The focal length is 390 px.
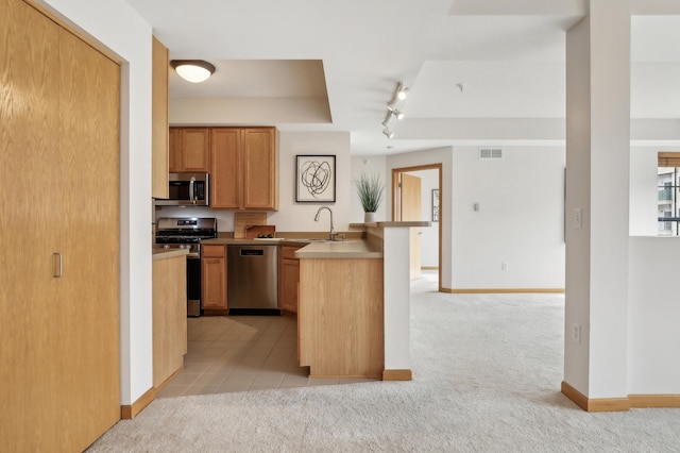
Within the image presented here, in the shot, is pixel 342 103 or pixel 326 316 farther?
pixel 342 103

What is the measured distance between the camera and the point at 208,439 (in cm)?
186

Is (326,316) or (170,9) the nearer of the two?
(170,9)

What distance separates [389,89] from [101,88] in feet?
7.24

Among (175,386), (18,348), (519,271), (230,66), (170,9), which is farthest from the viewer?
(519,271)

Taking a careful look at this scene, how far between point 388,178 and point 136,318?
534cm

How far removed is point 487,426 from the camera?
1972 mm

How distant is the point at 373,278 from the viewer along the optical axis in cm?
260

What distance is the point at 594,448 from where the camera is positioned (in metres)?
1.79

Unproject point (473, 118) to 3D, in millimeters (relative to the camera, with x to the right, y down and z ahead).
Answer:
(1824, -1475, 5297)

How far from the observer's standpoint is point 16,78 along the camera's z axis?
1.39 m

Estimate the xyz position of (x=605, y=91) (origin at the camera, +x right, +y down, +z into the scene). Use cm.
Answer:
(147, -75, 215)

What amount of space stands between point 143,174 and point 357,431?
182 cm

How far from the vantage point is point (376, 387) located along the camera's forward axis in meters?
2.44

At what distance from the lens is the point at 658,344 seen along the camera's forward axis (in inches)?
87.4

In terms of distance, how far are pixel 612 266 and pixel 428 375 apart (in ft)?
4.26

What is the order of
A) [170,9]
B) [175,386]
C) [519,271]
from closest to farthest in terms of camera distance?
[170,9] < [175,386] < [519,271]

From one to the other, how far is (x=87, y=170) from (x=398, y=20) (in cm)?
179

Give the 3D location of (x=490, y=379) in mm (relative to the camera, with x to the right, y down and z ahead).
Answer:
(1002, 1016, 2580)

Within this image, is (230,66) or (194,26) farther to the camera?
(230,66)

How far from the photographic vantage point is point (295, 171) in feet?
16.3

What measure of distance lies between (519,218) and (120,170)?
536cm

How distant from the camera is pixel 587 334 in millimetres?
2168
